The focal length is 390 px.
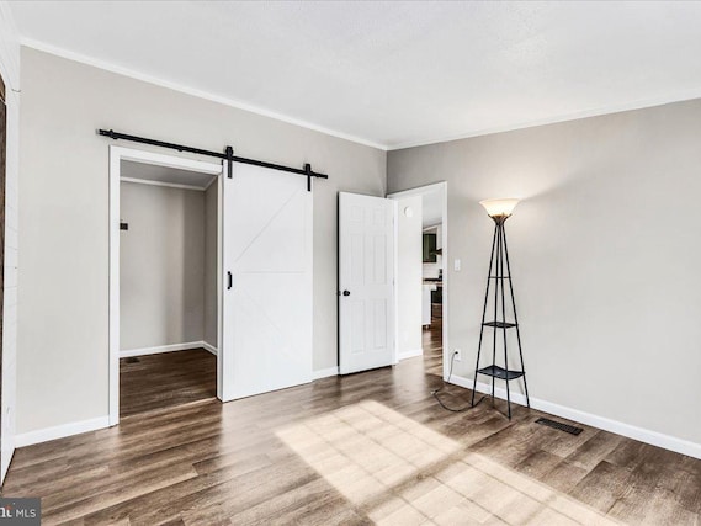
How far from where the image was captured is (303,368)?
407 cm

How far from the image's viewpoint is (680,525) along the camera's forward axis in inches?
76.2

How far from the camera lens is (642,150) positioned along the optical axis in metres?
2.92

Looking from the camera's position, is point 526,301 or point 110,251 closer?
point 110,251

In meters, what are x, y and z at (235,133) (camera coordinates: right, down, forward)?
(-1.06, -1.20, 3.61)

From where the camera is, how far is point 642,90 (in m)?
2.82

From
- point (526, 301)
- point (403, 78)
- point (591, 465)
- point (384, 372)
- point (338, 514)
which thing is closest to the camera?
point (338, 514)

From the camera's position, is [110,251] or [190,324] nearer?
[110,251]

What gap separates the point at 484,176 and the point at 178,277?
449 centimetres

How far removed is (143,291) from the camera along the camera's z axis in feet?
18.1

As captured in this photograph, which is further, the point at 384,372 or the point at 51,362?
the point at 384,372

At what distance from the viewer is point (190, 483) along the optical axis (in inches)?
87.6

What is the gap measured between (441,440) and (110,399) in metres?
2.50

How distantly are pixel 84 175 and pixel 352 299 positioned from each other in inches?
109

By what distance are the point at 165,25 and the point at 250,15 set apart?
1.91 feet

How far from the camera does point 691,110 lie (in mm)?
2732

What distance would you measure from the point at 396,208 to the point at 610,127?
7.71 feet

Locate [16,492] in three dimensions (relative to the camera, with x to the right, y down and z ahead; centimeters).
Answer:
(-182, 125, 212)

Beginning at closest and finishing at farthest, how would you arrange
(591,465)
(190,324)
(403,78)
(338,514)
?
(338,514)
(591,465)
(403,78)
(190,324)

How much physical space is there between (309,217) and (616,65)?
280cm

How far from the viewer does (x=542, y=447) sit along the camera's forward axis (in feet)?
8.87

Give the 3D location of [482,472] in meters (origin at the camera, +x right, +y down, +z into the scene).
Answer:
(0.80, 1.28, 2.37)

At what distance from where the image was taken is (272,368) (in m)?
3.84
